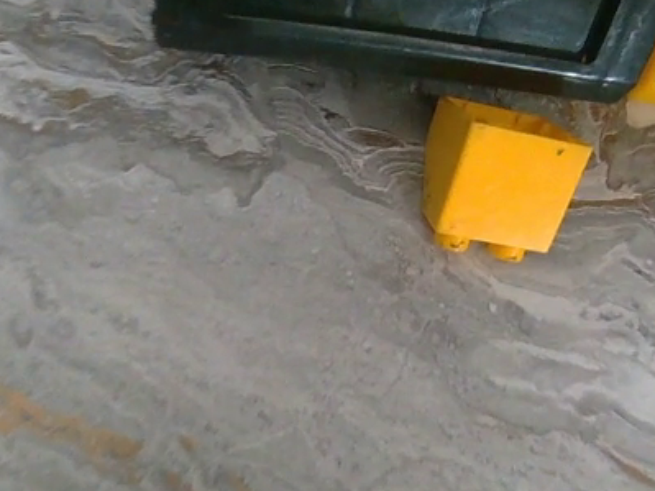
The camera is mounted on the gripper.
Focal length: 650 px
| measured depth of the yellow brick @ (503, 176) | 0.161 m |
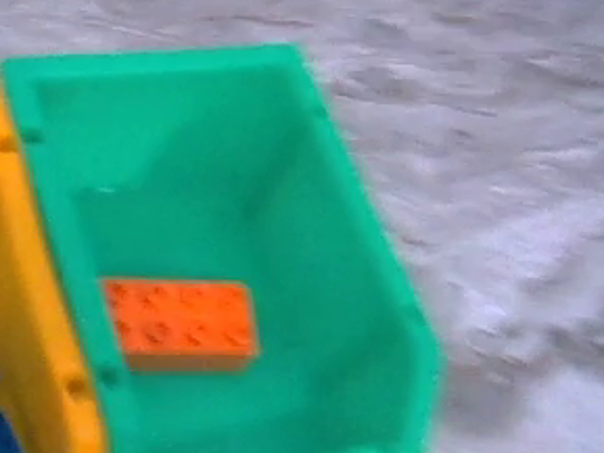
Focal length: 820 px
| measured depth of the green plastic bin @ (370, 312) | 0.304 m |
